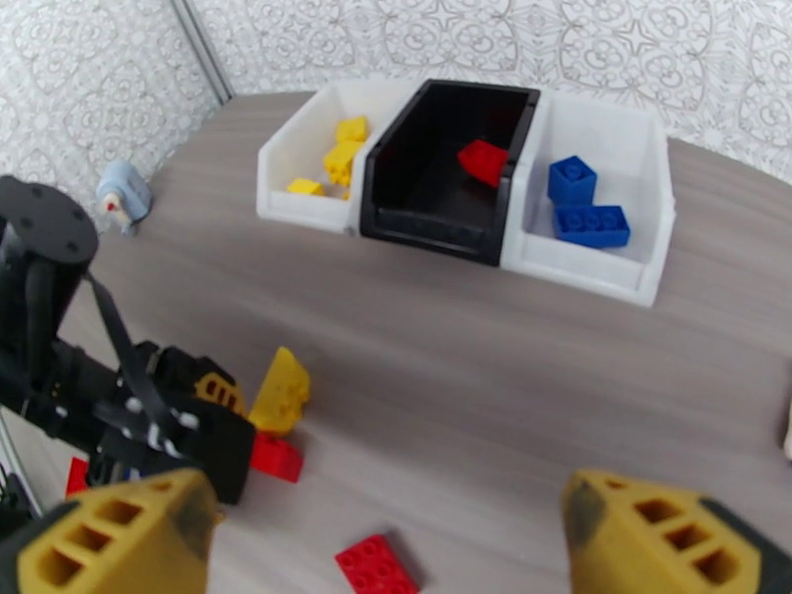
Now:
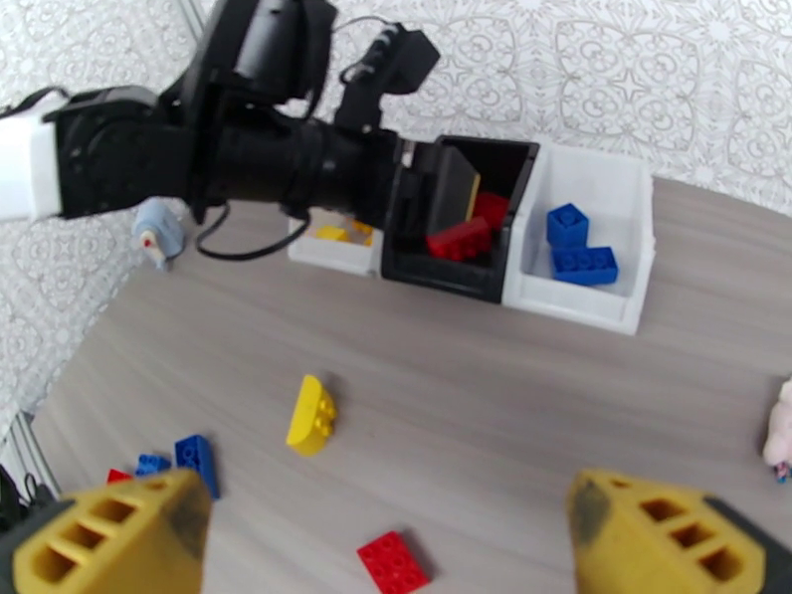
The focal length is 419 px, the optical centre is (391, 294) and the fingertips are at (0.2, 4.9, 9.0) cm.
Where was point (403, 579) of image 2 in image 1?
[388, 590]
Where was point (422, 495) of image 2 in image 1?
[408, 491]
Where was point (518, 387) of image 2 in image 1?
[519, 364]
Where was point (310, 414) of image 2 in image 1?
[280, 394]
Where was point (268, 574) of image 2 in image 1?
[239, 578]
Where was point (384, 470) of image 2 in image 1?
[365, 460]
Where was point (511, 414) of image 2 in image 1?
[511, 396]
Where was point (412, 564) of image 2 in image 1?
[398, 574]
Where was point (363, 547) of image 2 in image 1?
[342, 553]
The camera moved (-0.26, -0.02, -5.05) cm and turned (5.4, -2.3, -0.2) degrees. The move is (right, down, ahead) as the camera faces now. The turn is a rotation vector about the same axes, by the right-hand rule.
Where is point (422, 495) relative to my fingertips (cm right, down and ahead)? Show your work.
Same point in image 1: (408, 491)
Lens distortion: too large to triangulate
Depth ≈ 28.3 cm
Right of the camera ≈ 2.3 cm
Down from the camera ≈ 15.0 cm
From the fingertips = (right, down, depth) - fingertips = (2.3, 15.0, 28.3) - (0.2, 4.9, 9.0) = (2.1, 10.1, 19.3) cm
Between the fingers? no
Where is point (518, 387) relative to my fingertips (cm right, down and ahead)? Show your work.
Same point in image 1: (519, 364)
Lens distortion: too large to triangulate
Depth ≈ 32.1 cm
Right of the camera ≈ 10.3 cm
Down from the camera ≈ 7.5 cm
From the fingertips = (right, down, depth) - fingertips = (10.3, 7.5, 32.1) - (0.2, 4.9, 9.0) = (10.1, 2.6, 23.1) cm
Between the fingers? no
